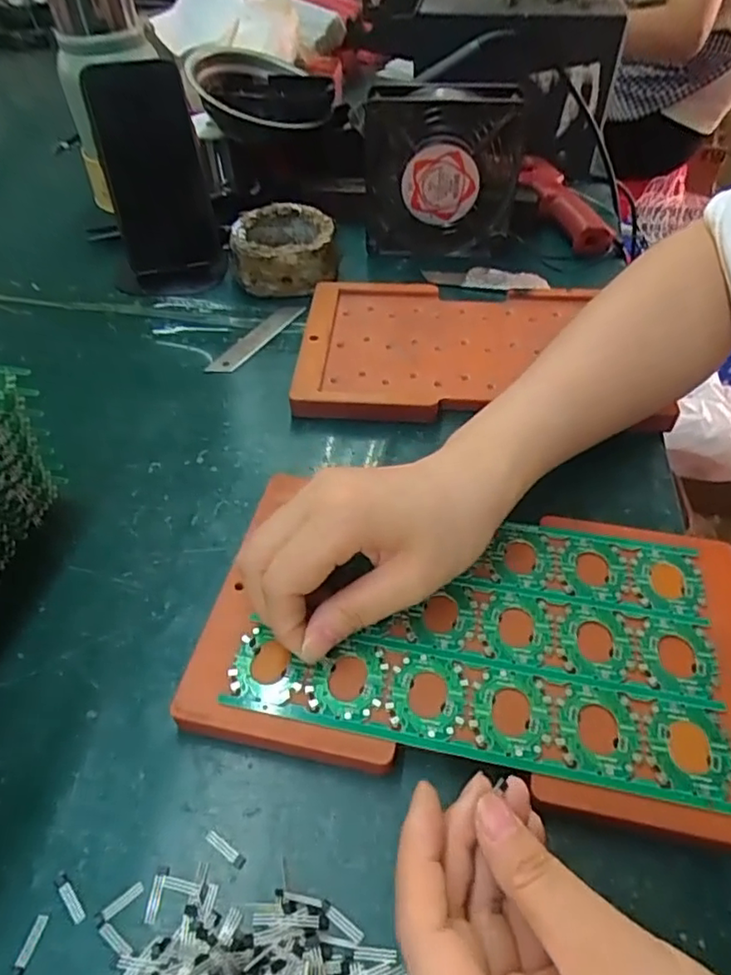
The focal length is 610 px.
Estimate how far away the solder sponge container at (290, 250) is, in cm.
49.6
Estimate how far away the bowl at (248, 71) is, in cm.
54.3
